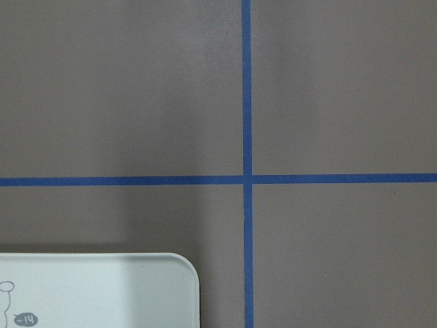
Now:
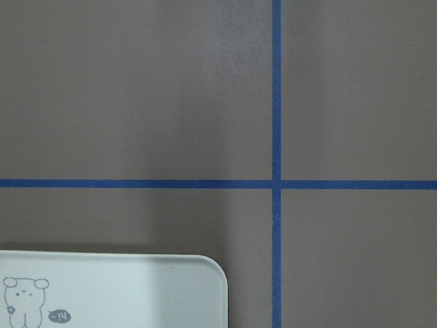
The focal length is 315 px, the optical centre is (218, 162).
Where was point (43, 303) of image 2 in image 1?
[8, 307]
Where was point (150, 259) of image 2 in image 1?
[119, 258]
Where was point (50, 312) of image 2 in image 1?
[15, 316]
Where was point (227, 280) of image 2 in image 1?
[198, 277]
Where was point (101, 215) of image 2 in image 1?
[68, 214]
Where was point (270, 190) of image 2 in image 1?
[242, 185]
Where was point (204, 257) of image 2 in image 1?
[175, 254]
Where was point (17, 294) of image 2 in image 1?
out of view
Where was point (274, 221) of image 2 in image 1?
[245, 217]
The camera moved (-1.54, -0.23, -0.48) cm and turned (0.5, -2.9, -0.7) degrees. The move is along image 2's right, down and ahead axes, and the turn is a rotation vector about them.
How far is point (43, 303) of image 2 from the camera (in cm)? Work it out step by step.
Same point in image 1: (8, 307)
Lens distortion: small
Without the rotation = (8, 307) rotated by (-0.5, 2.9, 0.7) degrees = (28, 303)
Shift in x = 28 - 43 = -15 px
Pixels from centre = 28 - 218 = -190 px
Depth = (focal length * move right - pixels from centre * move ahead) / shift = (315 * (-1.54) - (-190) * (-0.48)) / (-15) = (-485.1 - 91.2) / (-15) = -576.3 / (-15) = 38.4 cm
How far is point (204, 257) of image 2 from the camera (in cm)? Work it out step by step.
Same point in image 1: (175, 254)
Lens distortion: small
Without the rotation = (175, 254) rotated by (-0.5, 2.9, 0.7) degrees = (190, 256)
Shift in x = 190 - 204 = -14 px
Pixels from centre = 190 - 218 = -28 px
Depth = (focal length * move right - pixels from centre * move ahead) / shift = (315 * (-1.54) - (-28) * (-0.48)) / (-14) = (-485.1 - 13.44) / (-14) = -498.54 / (-14) = 35.6 cm
